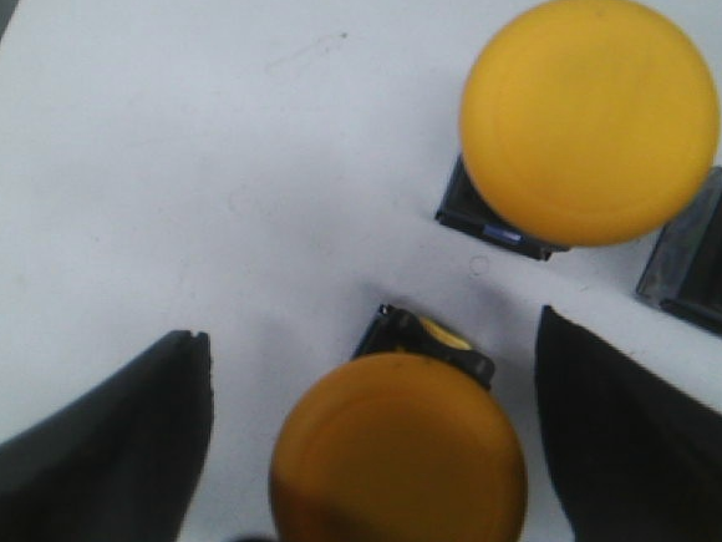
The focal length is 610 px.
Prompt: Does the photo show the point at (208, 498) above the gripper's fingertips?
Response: no

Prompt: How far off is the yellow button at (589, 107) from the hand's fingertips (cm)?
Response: 6.6 cm

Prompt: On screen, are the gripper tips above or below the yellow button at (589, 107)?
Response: below

